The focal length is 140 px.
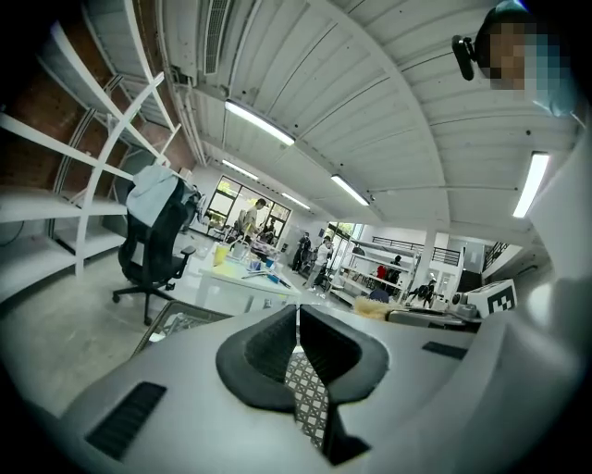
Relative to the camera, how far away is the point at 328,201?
4638 millimetres

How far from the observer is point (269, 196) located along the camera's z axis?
5.107m

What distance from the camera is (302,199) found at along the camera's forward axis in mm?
4928

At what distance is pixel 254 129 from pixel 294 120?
38.80 inches

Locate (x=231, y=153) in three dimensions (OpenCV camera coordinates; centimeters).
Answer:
(-180.1, -234.0, 338.9)

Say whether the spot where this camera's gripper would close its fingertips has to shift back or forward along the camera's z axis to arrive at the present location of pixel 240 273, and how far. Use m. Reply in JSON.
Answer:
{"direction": "forward", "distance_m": 0.658}

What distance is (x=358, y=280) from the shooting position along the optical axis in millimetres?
4077

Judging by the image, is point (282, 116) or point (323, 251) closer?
point (282, 116)

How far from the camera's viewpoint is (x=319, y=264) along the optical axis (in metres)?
3.641

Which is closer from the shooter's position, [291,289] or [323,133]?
[291,289]

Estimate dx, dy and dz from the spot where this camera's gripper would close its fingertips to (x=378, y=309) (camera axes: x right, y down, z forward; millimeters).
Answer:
(111, 52, 59)

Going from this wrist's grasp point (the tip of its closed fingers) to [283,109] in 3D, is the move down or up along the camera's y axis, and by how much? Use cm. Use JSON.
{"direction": "up", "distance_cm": 206.1}

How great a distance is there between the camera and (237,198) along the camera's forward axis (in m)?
4.928

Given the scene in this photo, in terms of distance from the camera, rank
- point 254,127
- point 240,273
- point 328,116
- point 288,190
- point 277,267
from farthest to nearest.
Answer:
point 288,190 → point 254,127 → point 328,116 → point 277,267 → point 240,273

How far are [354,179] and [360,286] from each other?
9.133 ft

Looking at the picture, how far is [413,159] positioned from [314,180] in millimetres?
2498

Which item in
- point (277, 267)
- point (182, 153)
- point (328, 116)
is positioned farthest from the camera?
point (182, 153)

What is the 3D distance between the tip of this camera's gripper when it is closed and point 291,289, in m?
0.803

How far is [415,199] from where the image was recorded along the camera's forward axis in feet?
7.893

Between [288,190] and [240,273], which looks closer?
[240,273]

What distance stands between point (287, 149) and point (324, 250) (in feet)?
8.594

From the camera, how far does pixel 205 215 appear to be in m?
4.591

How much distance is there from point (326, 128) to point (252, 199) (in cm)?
390.5

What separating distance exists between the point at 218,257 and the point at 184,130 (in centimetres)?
375.8

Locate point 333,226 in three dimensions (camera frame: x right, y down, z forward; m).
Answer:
(1.418, -0.371, 5.128)

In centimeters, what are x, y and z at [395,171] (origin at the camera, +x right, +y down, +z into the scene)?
(180.2, -116.8, 207.7)

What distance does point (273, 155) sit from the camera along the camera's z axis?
10.437ft
